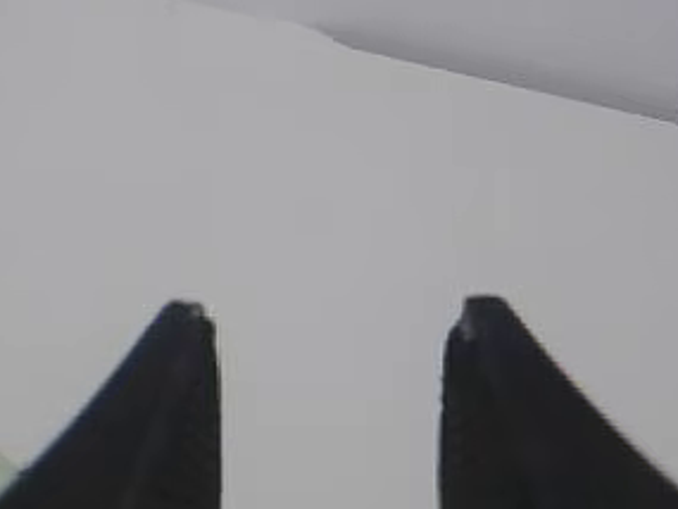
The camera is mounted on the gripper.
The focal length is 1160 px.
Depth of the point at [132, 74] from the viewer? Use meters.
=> 0.770m
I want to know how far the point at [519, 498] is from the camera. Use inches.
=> 3.5in
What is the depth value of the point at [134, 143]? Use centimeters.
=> 68.0cm
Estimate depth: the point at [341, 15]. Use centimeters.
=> 87.4cm
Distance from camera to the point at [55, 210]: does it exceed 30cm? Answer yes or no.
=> yes
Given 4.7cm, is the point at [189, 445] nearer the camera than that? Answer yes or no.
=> no
